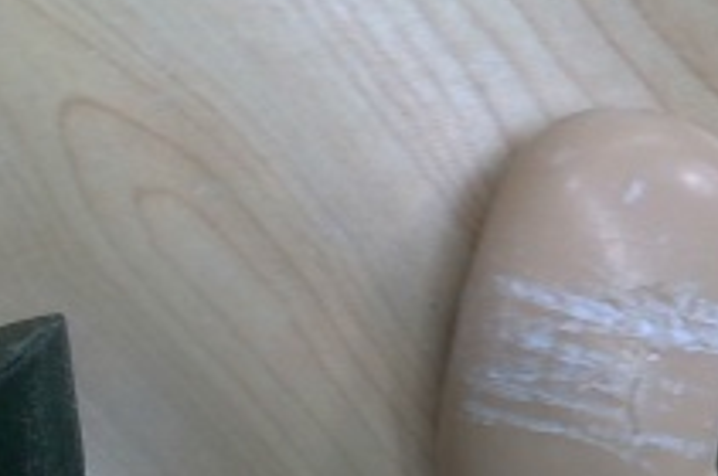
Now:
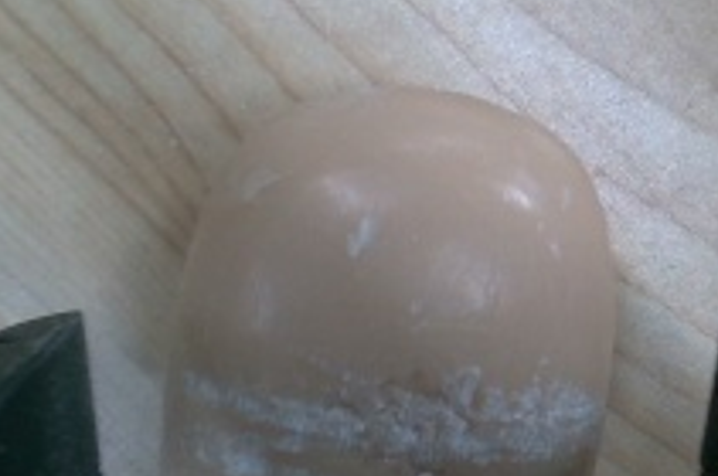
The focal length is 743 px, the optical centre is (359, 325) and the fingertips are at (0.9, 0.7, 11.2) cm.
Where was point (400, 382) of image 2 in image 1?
[648, 288]
